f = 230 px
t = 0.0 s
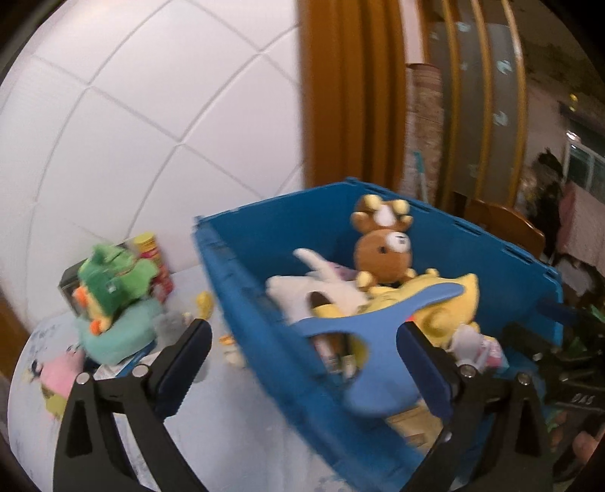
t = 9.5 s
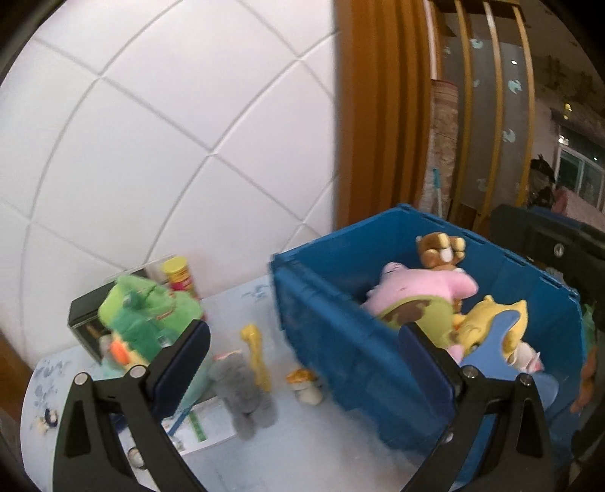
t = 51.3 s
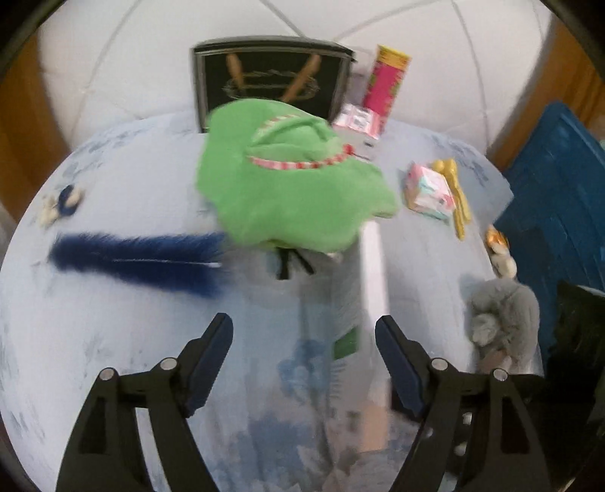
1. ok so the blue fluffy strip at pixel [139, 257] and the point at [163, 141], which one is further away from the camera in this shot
The point at [163, 141]
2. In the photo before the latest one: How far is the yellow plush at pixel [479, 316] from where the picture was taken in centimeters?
32.5 centimetres
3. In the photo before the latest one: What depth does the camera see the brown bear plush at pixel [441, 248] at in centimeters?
41.3 centimetres
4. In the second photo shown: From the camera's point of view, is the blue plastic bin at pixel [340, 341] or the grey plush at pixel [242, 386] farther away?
The grey plush
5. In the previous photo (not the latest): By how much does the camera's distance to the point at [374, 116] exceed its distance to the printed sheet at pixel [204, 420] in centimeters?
30.0 centimetres
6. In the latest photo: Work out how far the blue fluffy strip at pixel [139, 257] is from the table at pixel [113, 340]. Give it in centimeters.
10.2 centimetres
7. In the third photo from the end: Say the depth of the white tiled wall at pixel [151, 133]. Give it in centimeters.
53.2 centimetres
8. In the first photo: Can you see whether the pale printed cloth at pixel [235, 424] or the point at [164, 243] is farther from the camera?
The point at [164, 243]
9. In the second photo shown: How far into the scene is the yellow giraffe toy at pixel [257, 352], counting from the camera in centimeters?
52.5 centimetres
